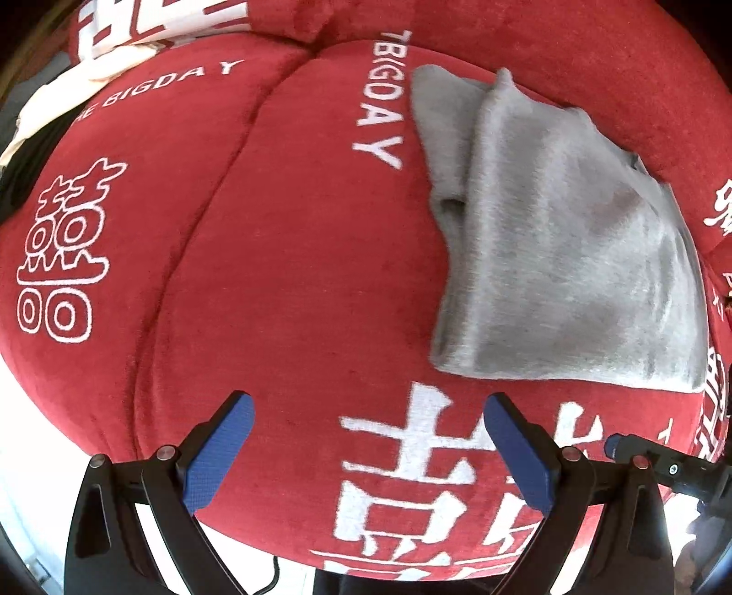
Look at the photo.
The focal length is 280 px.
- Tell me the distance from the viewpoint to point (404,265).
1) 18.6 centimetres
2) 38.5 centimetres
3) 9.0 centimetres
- 1
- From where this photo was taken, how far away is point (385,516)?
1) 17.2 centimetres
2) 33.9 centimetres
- 1
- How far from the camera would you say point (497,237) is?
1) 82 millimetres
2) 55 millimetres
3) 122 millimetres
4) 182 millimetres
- 4
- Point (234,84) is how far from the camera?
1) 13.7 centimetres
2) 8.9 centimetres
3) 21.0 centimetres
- 3
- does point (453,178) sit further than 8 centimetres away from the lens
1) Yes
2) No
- 1
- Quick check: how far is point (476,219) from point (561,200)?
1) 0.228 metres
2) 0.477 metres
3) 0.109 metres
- 3
